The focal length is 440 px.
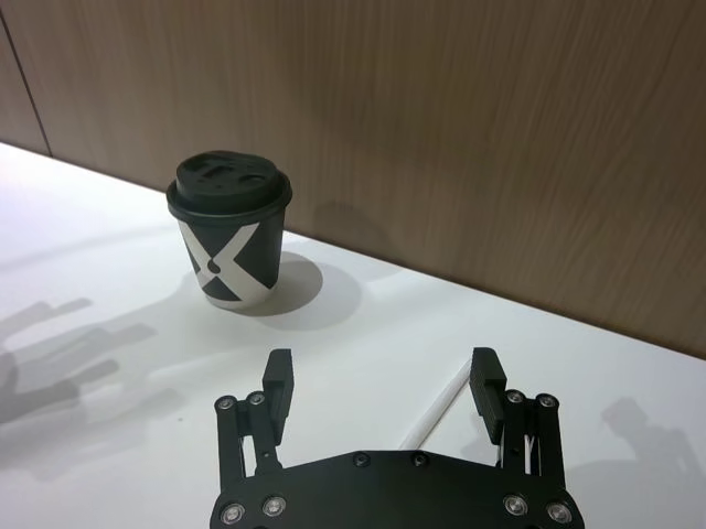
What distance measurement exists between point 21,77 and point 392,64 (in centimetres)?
47.3

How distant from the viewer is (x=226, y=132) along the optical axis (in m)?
0.428

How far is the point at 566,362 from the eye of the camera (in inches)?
13.03

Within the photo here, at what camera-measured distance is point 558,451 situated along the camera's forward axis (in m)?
0.132

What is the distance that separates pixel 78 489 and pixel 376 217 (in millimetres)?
295

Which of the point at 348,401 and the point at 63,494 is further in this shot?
the point at 348,401

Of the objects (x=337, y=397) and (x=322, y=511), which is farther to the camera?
(x=337, y=397)

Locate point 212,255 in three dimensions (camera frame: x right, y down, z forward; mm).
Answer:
(-102, -7, 311)

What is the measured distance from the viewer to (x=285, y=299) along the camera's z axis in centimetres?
36.9

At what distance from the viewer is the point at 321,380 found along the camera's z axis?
0.302m

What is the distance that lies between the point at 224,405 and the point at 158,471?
5.30 inches

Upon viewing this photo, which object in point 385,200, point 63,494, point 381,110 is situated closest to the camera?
point 63,494

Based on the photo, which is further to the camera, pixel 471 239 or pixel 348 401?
pixel 471 239

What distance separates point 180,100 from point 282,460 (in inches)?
14.02

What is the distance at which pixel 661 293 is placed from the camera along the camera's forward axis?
13.03 inches

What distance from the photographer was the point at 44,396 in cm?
27.7

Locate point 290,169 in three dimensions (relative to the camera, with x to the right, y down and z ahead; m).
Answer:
(-0.062, -0.092, 0.419)

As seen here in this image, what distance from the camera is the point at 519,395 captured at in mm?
149

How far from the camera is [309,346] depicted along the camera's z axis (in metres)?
0.327

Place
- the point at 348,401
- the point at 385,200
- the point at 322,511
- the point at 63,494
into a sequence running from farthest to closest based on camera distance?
1. the point at 385,200
2. the point at 348,401
3. the point at 63,494
4. the point at 322,511

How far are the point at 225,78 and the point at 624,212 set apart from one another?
351mm

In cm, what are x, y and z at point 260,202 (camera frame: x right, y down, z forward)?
(-6.5, -4.3, 29.9)

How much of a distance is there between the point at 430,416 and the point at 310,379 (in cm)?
8.5
